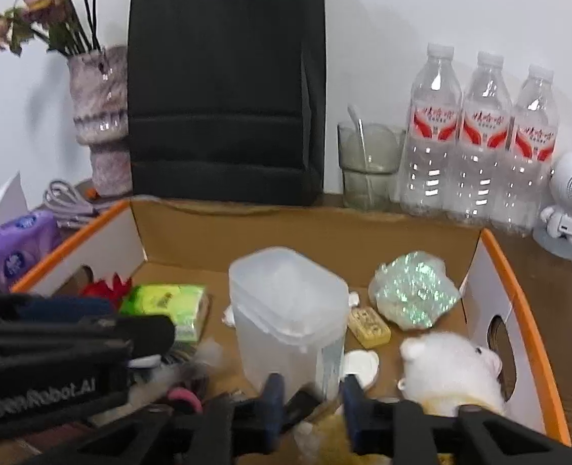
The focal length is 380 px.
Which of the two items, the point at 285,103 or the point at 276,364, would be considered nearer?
the point at 276,364

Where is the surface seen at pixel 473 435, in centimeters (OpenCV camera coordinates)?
(4.0, 4.3, 6.5)

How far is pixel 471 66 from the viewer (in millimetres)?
408

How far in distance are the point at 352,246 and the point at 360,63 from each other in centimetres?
28.8

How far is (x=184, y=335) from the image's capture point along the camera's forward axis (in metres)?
0.260

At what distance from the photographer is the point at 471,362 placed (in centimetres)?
17.8

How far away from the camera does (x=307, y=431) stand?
0.507 ft

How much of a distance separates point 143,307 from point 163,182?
263mm

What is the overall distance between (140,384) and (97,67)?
0.468m

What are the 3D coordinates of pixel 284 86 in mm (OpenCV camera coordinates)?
(-4, -163, 398)

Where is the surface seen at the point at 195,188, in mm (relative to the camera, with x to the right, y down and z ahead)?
(-118, -60, 486)

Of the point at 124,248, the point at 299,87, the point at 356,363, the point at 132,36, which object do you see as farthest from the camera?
the point at 132,36

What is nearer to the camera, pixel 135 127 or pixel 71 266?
pixel 71 266

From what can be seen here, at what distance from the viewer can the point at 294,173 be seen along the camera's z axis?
439mm

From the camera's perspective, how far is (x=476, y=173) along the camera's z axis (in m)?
0.422

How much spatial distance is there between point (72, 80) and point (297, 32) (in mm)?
359

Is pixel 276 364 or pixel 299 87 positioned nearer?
pixel 276 364

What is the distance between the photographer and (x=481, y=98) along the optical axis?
0.390 m

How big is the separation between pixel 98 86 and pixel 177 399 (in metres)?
0.478

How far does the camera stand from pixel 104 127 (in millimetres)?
508

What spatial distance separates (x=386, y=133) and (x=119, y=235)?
34.5 cm

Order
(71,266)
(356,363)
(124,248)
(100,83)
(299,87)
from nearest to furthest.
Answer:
(356,363)
(71,266)
(124,248)
(299,87)
(100,83)

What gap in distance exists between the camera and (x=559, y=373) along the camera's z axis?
0.729 ft
